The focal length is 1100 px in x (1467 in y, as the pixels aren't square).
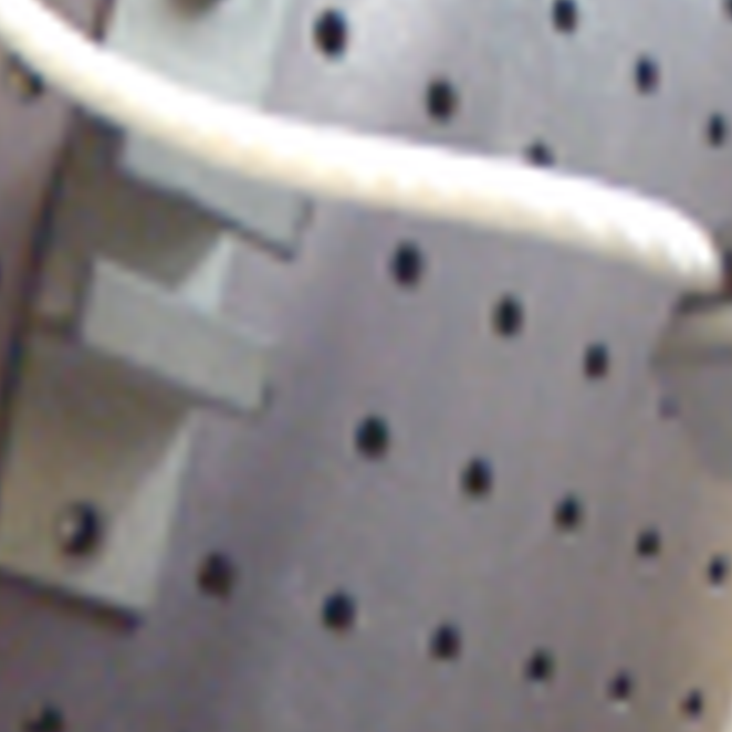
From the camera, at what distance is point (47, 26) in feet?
0.459

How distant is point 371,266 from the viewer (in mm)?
200

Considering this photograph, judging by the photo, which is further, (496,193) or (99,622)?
(99,622)

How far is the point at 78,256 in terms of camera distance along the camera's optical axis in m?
0.165

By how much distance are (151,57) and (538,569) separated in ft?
0.363

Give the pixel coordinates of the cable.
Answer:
(266,151)

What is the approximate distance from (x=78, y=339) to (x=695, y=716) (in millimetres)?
174

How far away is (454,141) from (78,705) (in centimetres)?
10.4

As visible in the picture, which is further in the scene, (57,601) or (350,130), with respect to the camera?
(350,130)

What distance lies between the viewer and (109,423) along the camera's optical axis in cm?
17.1

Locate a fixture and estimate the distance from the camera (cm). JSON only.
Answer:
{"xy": [120, 318], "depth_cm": 14.5}

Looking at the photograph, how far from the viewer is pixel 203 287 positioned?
176 mm

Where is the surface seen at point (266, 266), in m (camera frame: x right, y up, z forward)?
(-0.017, 0.013, 0.190)

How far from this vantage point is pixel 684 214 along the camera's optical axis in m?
0.242

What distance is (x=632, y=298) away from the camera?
234 mm

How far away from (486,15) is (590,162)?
3.5 centimetres

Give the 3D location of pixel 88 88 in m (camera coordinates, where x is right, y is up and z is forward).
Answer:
(-0.037, 0.027, 0.140)

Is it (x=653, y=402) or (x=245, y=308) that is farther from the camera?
(x=653, y=402)

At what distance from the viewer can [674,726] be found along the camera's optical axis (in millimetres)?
248
